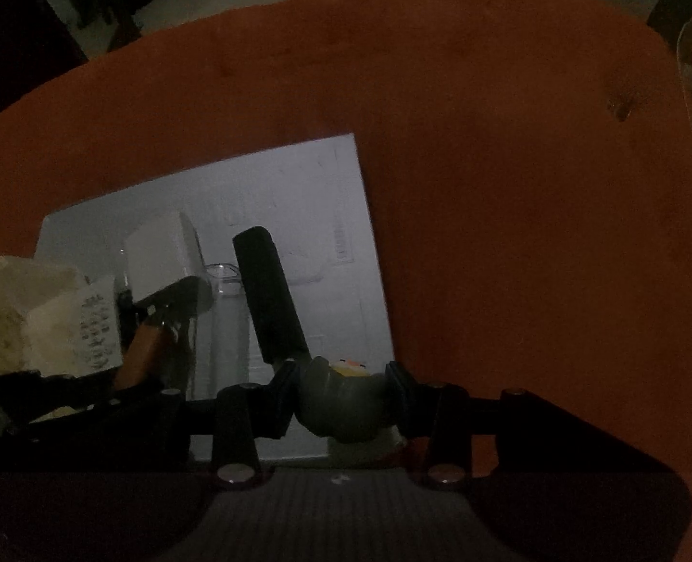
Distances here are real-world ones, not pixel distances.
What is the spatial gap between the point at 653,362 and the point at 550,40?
1.439 ft

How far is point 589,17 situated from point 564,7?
0.05 meters

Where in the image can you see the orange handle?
(140, 351)

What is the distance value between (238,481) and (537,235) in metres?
0.31

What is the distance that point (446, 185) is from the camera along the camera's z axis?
0.31 meters

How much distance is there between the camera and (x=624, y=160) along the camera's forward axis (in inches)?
11.97

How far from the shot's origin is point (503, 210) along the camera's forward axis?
301 millimetres

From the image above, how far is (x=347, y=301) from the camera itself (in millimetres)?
253

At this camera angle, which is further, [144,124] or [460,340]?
[144,124]

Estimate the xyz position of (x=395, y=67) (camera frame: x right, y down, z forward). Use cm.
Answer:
(5.8, -25.2, 37.1)

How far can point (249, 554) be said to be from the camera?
37 millimetres

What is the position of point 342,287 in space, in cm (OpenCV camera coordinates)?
(-0.2, 0.4, 25.6)

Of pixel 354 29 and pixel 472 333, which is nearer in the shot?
pixel 472 333

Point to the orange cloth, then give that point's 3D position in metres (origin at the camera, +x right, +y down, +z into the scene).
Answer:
(512,202), at (0.153, -0.073, 0.303)

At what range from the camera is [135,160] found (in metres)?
0.37

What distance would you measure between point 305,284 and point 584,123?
14.26 inches

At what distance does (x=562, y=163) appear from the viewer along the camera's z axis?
31.0cm

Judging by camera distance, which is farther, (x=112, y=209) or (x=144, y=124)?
(x=144, y=124)

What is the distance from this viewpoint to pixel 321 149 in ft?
0.97
